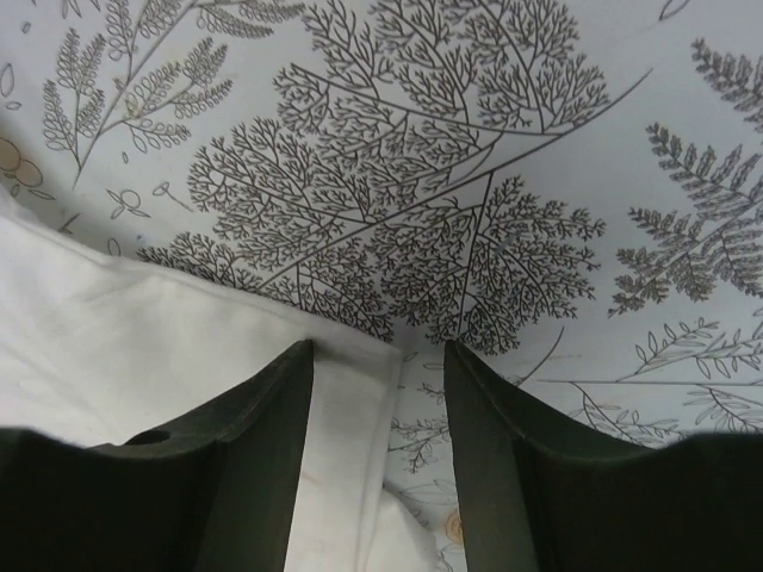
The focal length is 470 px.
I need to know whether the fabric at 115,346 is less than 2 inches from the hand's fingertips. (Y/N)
N.
